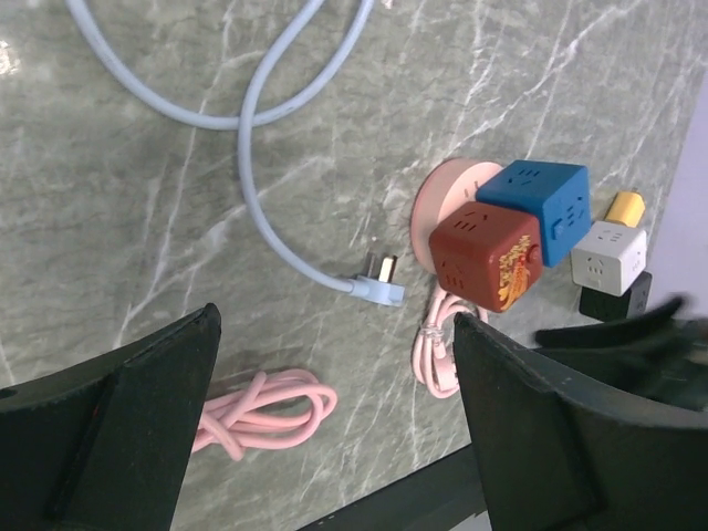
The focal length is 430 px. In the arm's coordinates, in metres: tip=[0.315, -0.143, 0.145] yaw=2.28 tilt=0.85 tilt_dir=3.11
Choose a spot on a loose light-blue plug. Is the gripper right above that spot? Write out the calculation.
Loose light-blue plug: pixel (379, 283)
Where the gripper would land: (203, 243)
Offset right in the image ≈ 0.111 m
Offset up in the image ≈ -0.038 m
Image right, in the arm's axes = (cos(yaw), sin(yaw)) = (cos(2.28), sin(2.28)) = (-0.651, 0.759)
Image up, in the arm's axes = (-sin(yaw), cos(yaw)) = (-0.759, -0.651)
Move = offset right × image right + offset up × image up = 0.111 × (-0.651, 0.759) + (-0.038) × (-0.759, -0.651) = (-0.043, 0.109) m
Target = tip + move = (0.315, -0.143) + (-0.043, 0.109) = (0.272, -0.034) m
Distance to move = √((-0.043)² + 0.109²) = 0.117 m
Lined up (within 0.02 m)? 0.117 ≥ 0.02, so no
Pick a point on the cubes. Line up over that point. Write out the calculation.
Cubes: pixel (483, 260)
Where the gripper would land: (203, 243)
Offset right in the image ≈ 0.153 m
Offset up in the image ≈ -0.015 m
Image right, in the arm's axes = (cos(yaw), sin(yaw)) = (cos(2.28), sin(2.28)) = (-0.651, 0.759)
Image up, in the arm's axes = (-sin(yaw), cos(yaw)) = (-0.759, -0.651)
Move = offset right × image right + offset up × image up = 0.153 × (-0.651, 0.759) + (-0.015) × (-0.759, -0.651) = (-0.088, 0.126) m
Target = tip + move = (0.315, -0.143) + (-0.088, 0.126) = (0.227, -0.017) m
Distance to move = √((-0.088)² + 0.126²) = 0.154 m
Already lined up (within 0.02 m)? 0.154 ≥ 0.02, so no
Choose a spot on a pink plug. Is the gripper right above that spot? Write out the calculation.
Pink plug: pixel (448, 199)
Where the gripper would land: (203, 243)
Offset right in the image ≈ 0.172 m
Offset up in the image ≈ 0.017 m
Image right, in the arm's axes = (cos(yaw), sin(yaw)) = (cos(2.28), sin(2.28)) = (-0.651, 0.759)
Image up, in the arm's axes = (-sin(yaw), cos(yaw)) = (-0.759, -0.651)
Move = offset right × image right + offset up × image up = 0.172 × (-0.651, 0.759) + 0.017 × (-0.759, -0.651) = (-0.125, 0.119) m
Target = tip + move = (0.315, -0.143) + (-0.125, 0.119) = (0.190, -0.024) m
Distance to move = √((-0.125)² + 0.119²) = 0.173 m
Lined up (within 0.02 m)? 0.173 ≥ 0.02, so no
